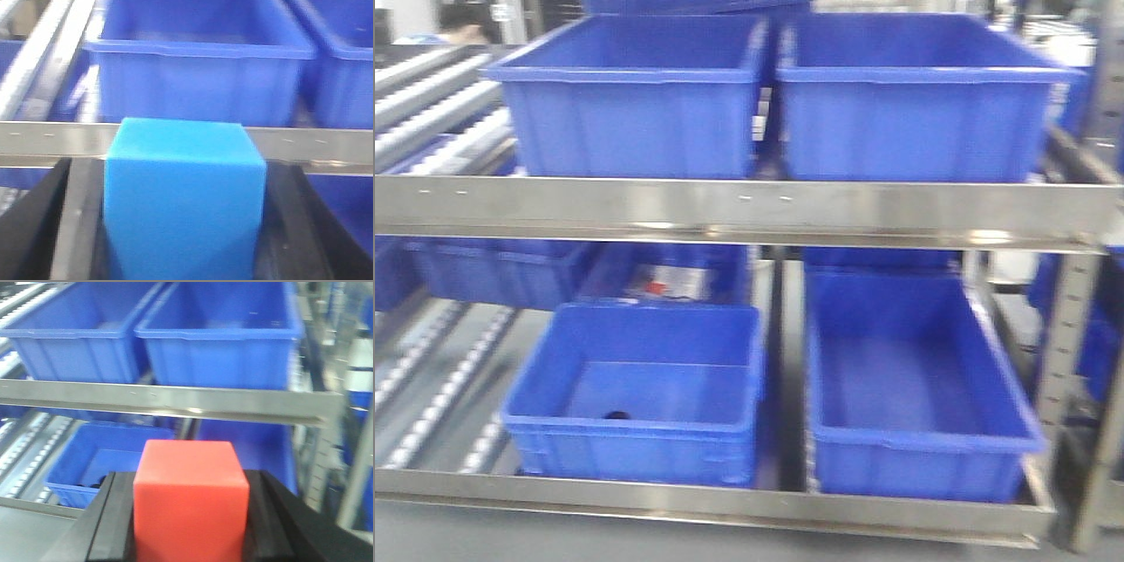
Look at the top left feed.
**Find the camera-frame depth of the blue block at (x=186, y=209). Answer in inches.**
Depth: 4.1 in.

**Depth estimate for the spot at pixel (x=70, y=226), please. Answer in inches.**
Close to 3.7 in.

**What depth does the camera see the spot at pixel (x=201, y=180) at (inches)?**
Maybe 3.9 in.

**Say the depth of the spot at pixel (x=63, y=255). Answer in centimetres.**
Looks like 8.9 cm.

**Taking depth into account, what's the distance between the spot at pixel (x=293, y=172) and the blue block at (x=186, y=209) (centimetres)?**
It comes to 3.1 cm.

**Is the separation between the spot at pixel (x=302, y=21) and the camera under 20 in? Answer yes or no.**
No.

